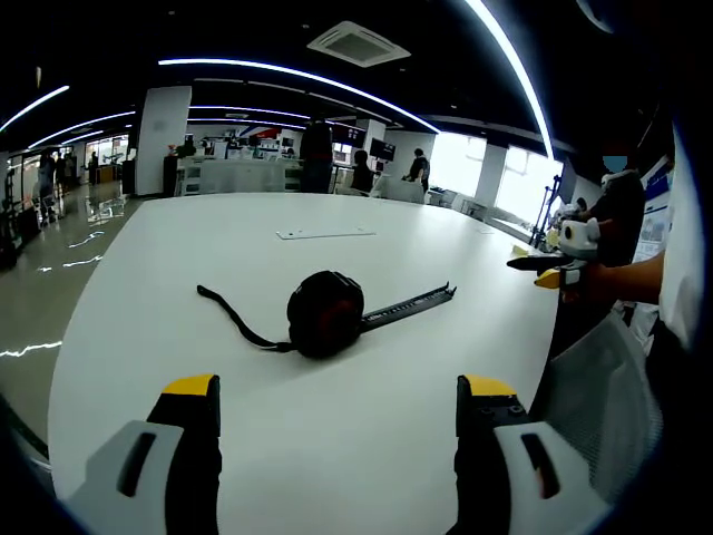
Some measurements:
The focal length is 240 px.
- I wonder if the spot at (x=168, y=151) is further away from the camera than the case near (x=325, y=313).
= yes
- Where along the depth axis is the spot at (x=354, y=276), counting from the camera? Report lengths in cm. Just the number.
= 44
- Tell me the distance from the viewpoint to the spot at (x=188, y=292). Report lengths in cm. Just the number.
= 29
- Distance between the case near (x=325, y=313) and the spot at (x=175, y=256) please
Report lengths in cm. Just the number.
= 35
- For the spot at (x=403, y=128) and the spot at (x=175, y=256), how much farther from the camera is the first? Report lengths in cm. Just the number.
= 592
